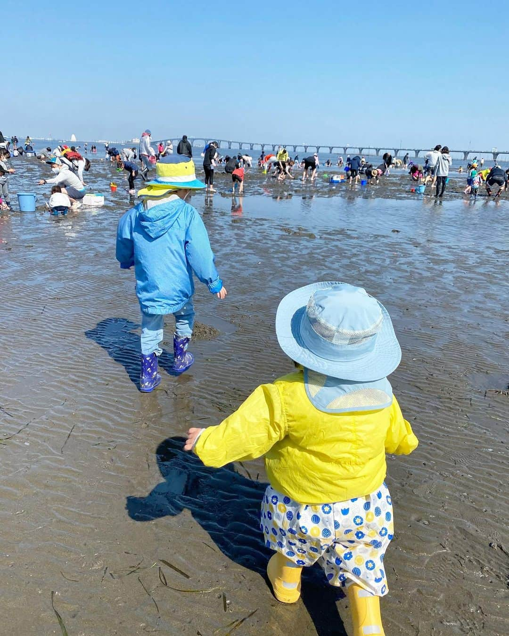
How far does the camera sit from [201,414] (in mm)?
3984

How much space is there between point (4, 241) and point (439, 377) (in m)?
9.45

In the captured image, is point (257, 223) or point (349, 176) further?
point (349, 176)

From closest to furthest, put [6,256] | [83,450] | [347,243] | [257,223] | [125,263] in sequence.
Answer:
1. [83,450]
2. [125,263]
3. [6,256]
4. [347,243]
5. [257,223]

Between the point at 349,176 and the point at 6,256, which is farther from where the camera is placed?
the point at 349,176

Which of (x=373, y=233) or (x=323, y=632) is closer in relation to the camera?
(x=323, y=632)

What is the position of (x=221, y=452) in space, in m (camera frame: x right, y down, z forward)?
(-0.15, 0.62, 1.96)

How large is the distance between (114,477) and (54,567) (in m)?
0.77

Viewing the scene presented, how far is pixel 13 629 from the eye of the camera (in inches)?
82.7

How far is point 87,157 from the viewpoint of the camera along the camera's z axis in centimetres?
4847

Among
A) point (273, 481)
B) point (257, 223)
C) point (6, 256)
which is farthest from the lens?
point (257, 223)

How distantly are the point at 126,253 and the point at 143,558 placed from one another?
2.56 meters

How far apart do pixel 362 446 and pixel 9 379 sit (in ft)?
12.5

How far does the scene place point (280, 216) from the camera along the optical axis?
47.5 ft

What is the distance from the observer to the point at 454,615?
2.29 meters

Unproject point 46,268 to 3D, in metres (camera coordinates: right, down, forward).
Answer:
(-3.88, -0.93, 7.98)

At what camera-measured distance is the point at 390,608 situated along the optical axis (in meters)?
2.32

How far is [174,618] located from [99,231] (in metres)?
10.5

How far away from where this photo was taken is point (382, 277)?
8.22 meters

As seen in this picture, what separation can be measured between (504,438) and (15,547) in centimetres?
384

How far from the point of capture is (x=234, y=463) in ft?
11.1

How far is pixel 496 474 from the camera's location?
3355mm

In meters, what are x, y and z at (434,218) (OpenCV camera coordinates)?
(6.48, -3.57, 15.35)
